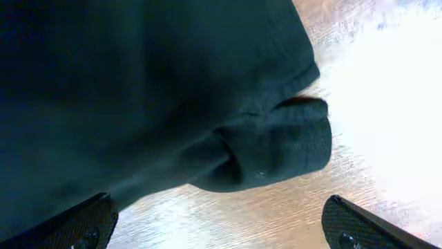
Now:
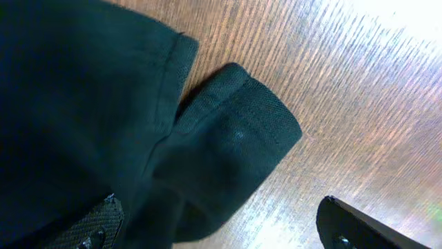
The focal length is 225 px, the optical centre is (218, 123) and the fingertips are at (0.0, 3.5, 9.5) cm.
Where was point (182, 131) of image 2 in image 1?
[268, 118]
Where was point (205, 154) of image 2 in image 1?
[265, 141]
